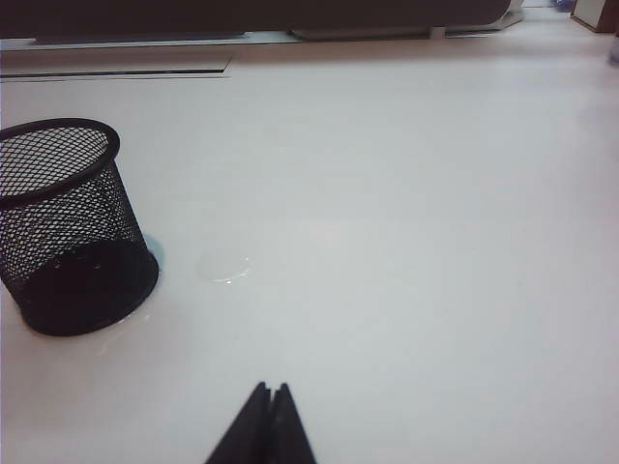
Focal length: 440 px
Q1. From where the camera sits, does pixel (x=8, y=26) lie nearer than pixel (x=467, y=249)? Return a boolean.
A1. false

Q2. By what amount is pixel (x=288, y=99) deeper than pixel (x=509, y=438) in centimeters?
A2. 33

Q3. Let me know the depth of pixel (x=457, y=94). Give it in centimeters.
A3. 53

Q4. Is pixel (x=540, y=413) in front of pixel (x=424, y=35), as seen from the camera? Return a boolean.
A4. true

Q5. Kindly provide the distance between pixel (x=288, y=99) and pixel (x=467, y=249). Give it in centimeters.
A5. 32

